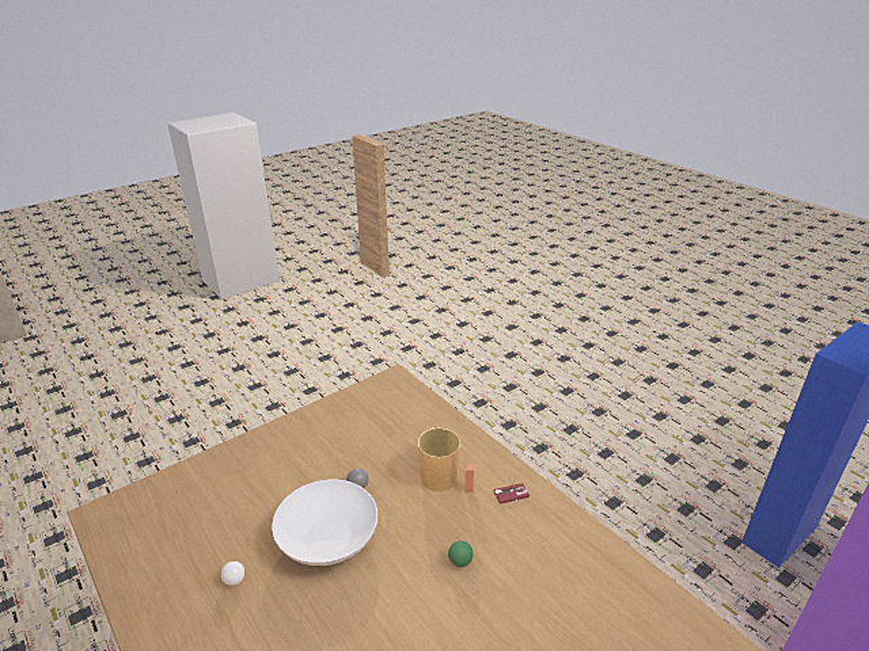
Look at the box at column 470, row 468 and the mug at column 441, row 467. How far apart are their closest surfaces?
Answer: 1.4cm.
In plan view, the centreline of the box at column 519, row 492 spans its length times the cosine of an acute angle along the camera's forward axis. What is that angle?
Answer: 73 degrees.
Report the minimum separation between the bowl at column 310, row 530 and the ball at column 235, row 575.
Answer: 5.9cm.
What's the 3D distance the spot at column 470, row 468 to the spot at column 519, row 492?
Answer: 10.0cm.
